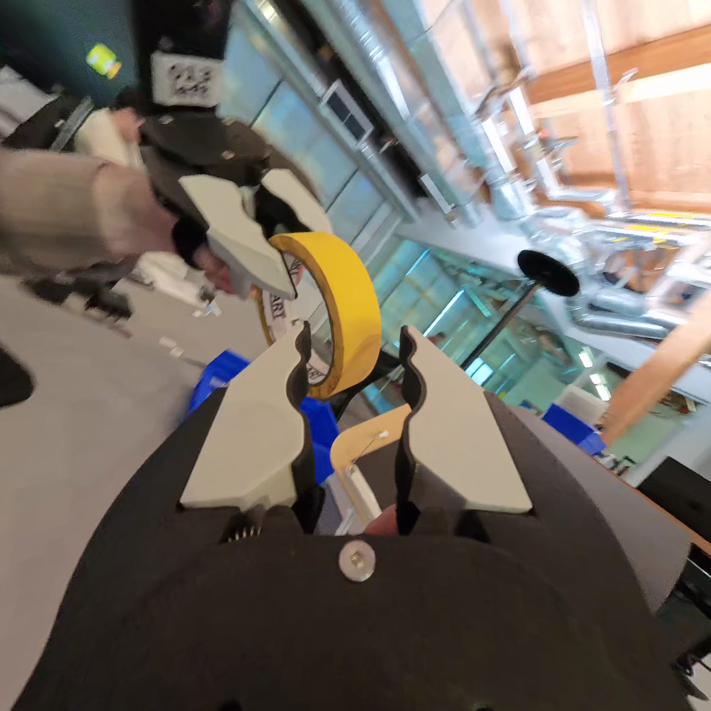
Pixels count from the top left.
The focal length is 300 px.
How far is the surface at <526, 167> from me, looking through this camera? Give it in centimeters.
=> Its depth is about 325.6 centimeters.
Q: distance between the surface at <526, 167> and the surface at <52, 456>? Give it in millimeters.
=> About 4251 millimeters apart.
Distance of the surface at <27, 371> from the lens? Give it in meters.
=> About 0.388 meters from the camera.
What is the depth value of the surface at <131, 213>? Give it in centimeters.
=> Depth: 23.6 centimeters.
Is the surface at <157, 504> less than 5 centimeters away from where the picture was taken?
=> No
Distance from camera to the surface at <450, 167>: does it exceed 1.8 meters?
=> Yes
